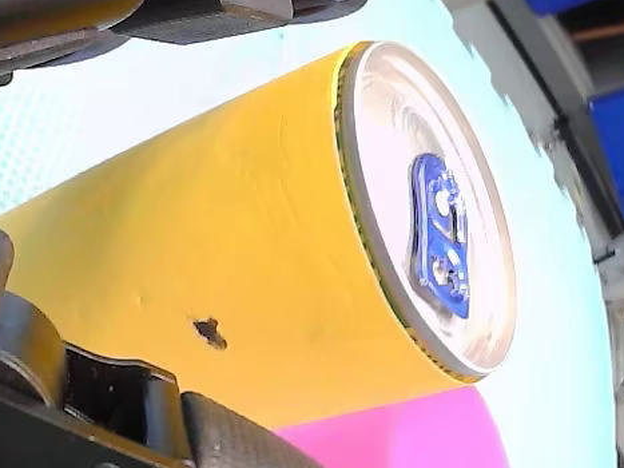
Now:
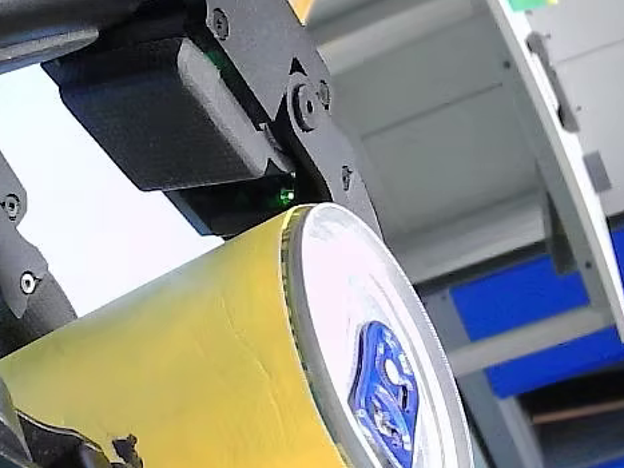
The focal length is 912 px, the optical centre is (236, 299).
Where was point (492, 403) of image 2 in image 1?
[532, 21]
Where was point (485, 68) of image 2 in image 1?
out of view
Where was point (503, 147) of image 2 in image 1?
out of view
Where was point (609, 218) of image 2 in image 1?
out of view
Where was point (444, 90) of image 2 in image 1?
out of view
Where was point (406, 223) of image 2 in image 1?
out of view
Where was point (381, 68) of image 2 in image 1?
out of view
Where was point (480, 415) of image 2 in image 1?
[522, 34]
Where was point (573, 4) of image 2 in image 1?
out of view
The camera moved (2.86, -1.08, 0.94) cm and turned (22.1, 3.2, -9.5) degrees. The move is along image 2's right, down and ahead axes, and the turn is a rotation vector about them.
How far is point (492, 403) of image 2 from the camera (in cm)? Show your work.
Match in image 1: (532, 21)
Lens distortion: too large to triangulate
Estimated depth ≈ 302.5 cm
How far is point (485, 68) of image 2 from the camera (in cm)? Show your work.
Match in image 1: out of view, so can't triangulate
Estimated depth ≈ 233.8 cm
